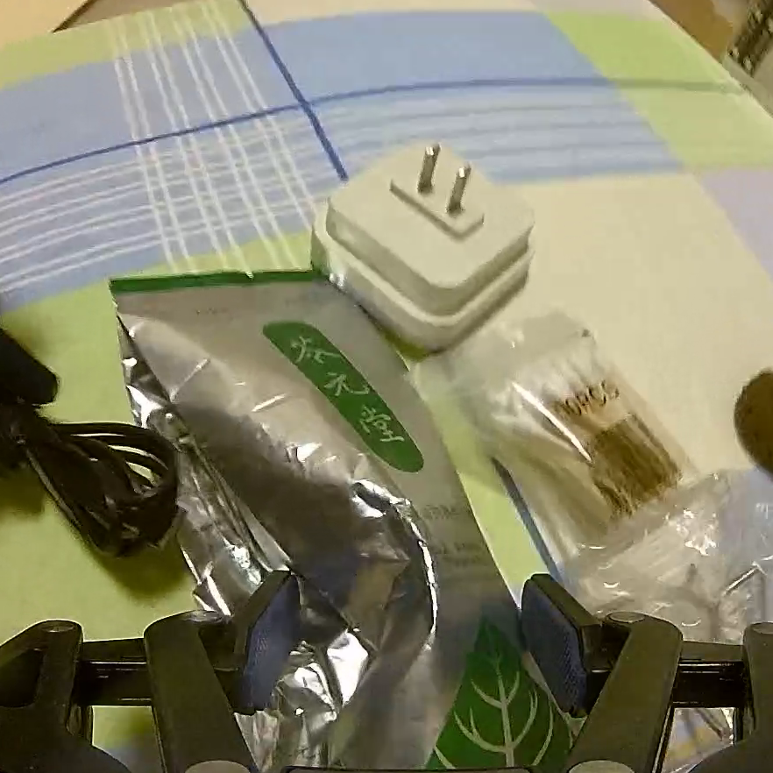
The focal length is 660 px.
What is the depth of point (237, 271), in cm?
20.1
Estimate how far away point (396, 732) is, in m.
0.117
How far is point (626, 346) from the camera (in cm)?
22.5
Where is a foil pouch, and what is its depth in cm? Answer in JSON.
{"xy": [341, 492], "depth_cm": 13.6}
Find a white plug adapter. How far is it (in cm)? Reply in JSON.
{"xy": [429, 264], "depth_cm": 19.1}
